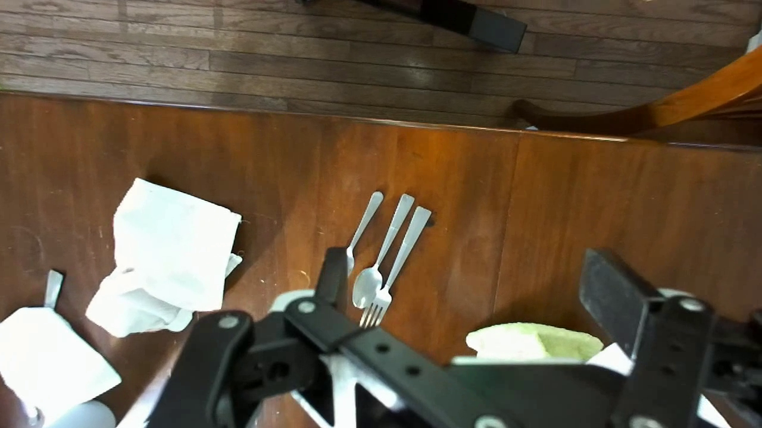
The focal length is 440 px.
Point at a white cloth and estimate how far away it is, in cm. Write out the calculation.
Pixel: (175, 260)
Edges: (114, 253), (222, 288)
Size in pixels = sqrt((222 - 114)^2 + (288 - 253)^2) = 114 px
Actual size: about 13.6 cm
Distance from the camera = focal length * actual size / size in pixels = 440 * 13.6 / 114 = 52.5 cm
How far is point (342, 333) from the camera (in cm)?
10.2
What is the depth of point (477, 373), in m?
0.10
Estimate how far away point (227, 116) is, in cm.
53.1
